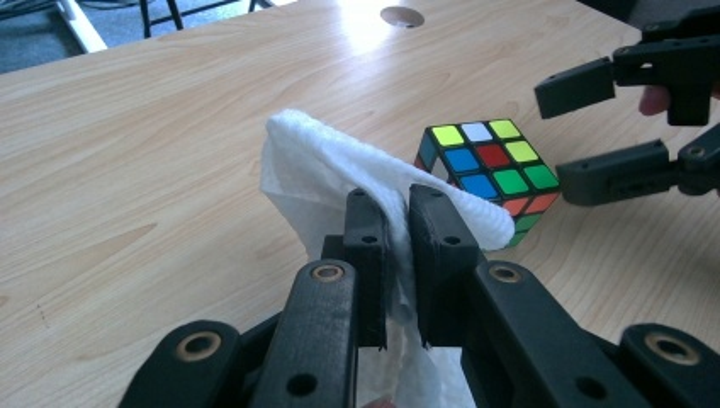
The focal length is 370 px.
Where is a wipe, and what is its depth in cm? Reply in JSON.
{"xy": [318, 164], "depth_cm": 10.7}
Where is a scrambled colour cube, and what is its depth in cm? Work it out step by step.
Location: (478, 153)
Edge pixels: (444, 126), (543, 212)
Size in the image = sqrt((543 - 444)^2 + (212 - 126)^2) = 131 px
True size ≈ 7.0 cm
Depth = focal length * true size / size in the image = 370 * 7.0 / 131 = 19.8 cm
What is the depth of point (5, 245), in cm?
19.5
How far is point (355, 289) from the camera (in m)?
0.066
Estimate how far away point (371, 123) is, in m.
0.287
